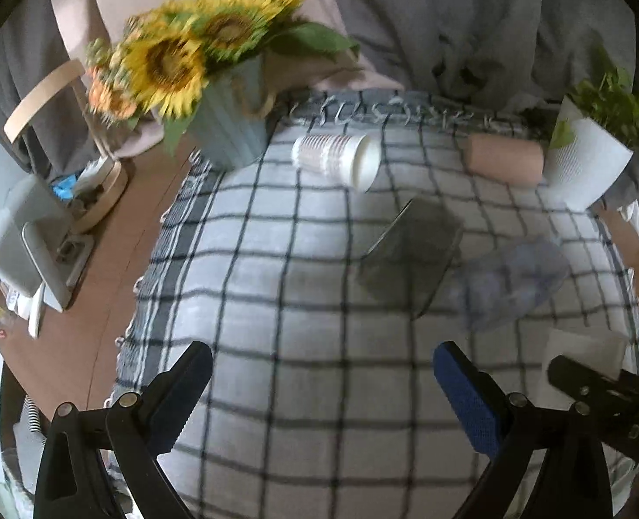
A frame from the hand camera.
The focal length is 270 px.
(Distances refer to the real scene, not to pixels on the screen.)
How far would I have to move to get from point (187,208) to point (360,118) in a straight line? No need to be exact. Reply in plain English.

The vector from point (187,208) to point (360,118) has a length of 31 cm.

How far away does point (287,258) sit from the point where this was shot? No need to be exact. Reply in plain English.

Looking through the camera, point (287,258) is about 27 cm away.

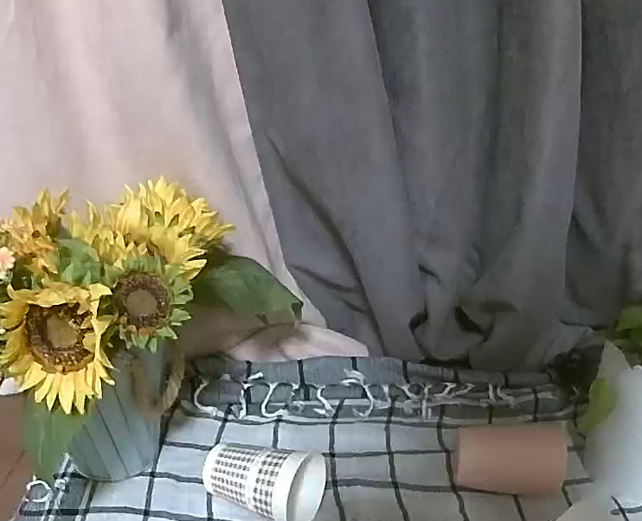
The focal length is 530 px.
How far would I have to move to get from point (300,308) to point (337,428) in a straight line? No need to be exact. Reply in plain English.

The vector from point (300,308) to point (337,428) has a length of 14 cm.

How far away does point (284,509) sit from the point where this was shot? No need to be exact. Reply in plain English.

Looking through the camera, point (284,509) is about 38 cm away.

